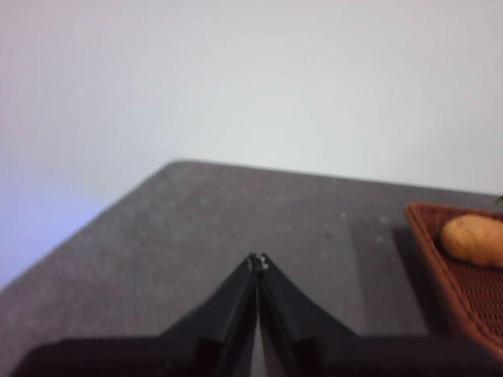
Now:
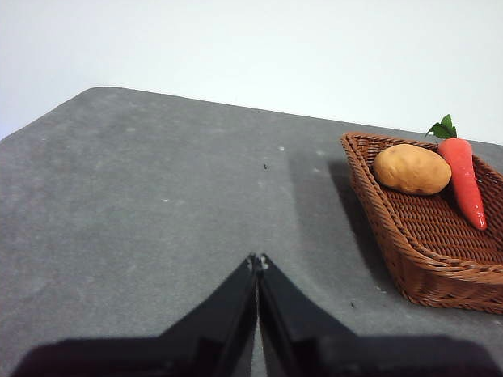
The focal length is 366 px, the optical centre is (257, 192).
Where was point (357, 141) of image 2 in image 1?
[421, 212]
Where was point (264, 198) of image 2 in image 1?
[326, 270]
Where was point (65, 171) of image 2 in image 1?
[149, 244]
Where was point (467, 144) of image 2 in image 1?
out of view
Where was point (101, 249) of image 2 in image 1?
hidden
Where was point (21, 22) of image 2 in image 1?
[116, 110]
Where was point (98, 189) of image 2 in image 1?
[176, 261]
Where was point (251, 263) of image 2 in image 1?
on the gripper
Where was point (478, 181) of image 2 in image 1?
out of view
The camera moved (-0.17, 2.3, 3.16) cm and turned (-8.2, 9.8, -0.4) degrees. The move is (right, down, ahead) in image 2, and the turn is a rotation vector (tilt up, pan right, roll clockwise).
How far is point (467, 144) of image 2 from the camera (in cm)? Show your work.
Same point in image 1: out of view, so can't triangulate
Depth ~ 48.9 cm
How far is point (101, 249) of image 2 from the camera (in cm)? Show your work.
Same point in image 1: hidden, so can't triangulate
Depth ~ 31.8 cm
